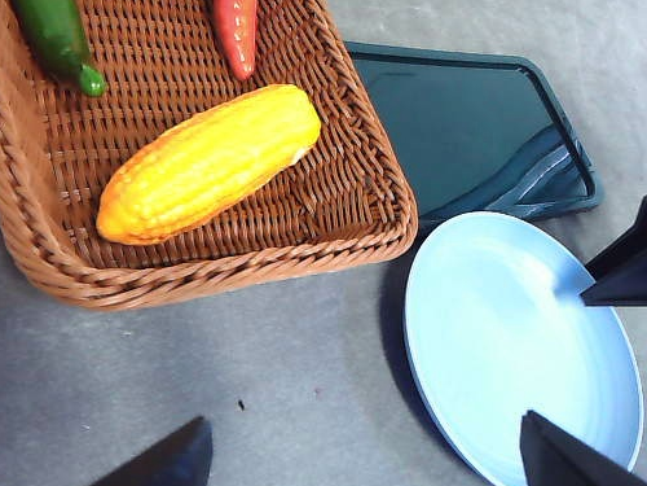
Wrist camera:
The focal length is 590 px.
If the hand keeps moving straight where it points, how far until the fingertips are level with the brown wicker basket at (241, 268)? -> About 13.6 cm.
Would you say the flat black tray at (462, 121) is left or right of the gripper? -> Right.
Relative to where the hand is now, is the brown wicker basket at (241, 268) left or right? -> Left.
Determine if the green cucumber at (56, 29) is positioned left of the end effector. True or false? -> True.
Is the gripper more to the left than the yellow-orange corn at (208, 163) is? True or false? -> False.
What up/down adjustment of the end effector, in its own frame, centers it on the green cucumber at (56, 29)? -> Up by 8.9 cm.
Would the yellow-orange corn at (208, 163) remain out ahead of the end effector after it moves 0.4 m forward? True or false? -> False.
